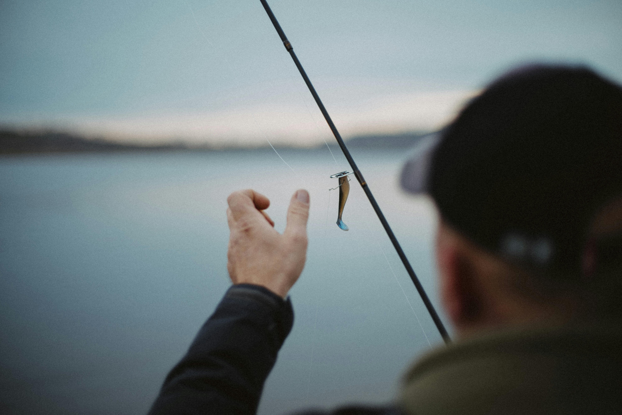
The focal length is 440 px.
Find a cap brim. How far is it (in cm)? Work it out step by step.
Position in the image: (420, 164)
Edges: (409, 191), (433, 132)
Apparent size = sqrt((433 - 409)**2 + (191 - 132)**2) = 64 px
Real size ~ 6.4 cm
Depth = focal length * real size / apparent size = 440 * 6.4 / 64 = 44.0 cm
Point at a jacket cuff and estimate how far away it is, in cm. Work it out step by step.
Position in the image: (265, 308)
Edges: (235, 284), (291, 328)
Apparent size = sqrt((291 - 235)**2 + (328 - 284)**2) = 71 px
Real size ~ 9.4 cm
Depth = focal length * real size / apparent size = 440 * 9.4 / 71 = 58.3 cm
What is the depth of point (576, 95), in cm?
39.5
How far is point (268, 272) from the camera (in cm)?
61.0
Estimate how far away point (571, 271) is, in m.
0.369
